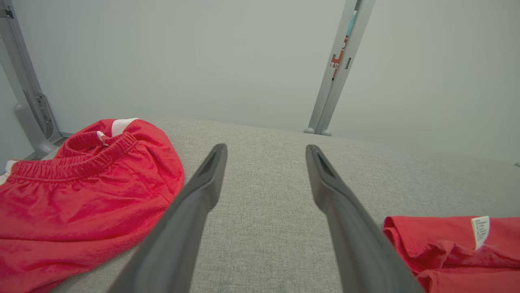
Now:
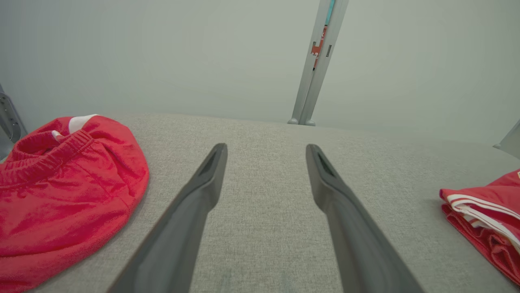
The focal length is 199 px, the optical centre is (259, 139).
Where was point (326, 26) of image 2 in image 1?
[347, 37]
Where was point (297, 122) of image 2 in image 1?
[313, 131]
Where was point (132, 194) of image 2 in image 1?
[172, 192]
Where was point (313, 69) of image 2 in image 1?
[332, 80]
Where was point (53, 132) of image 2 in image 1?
[97, 132]
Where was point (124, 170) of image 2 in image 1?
[162, 170]
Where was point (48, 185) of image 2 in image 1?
[99, 180]
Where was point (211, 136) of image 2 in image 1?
[236, 142]
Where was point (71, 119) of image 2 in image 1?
[114, 122]
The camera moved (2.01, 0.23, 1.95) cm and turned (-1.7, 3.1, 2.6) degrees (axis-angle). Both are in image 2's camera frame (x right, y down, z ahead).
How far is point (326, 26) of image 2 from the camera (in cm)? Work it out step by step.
In image 1: (347, 37)
Lens distortion: small
Corrected for the turn = (347, 37) rotated by (1.7, -3.1, -2.6) degrees = (331, 28)
Parallax in x = 331 - 326 = 5 px, too small to triangulate
Estimated depth ≈ 57.7 cm
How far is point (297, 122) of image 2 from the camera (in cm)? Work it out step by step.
In image 1: (313, 131)
Lens distortion: small
Corrected for the turn = (313, 131) rotated by (1.7, -3.1, -2.6) degrees = (301, 123)
Parallax in x = 301 - 297 = 4 px, too small to triangulate
Estimated depth ≈ 73.5 cm
